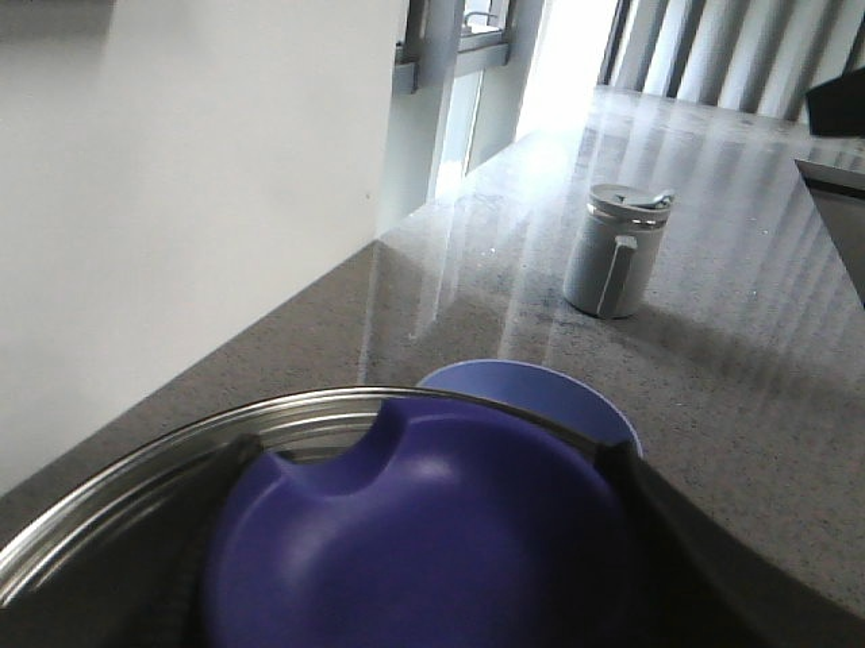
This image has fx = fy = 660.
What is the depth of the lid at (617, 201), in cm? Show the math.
True size ≈ 7.9 cm
Endpoints: (589, 199), (670, 206)
Size in the image = sqrt((670 - 589)^2 + (206 - 199)^2) = 81 px
Distance from the camera = focal length * true size / size in the image = 660 * 7.9 / 81 = 64.4 cm
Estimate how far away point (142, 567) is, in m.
0.070
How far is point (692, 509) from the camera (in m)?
0.084
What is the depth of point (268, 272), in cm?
57.5
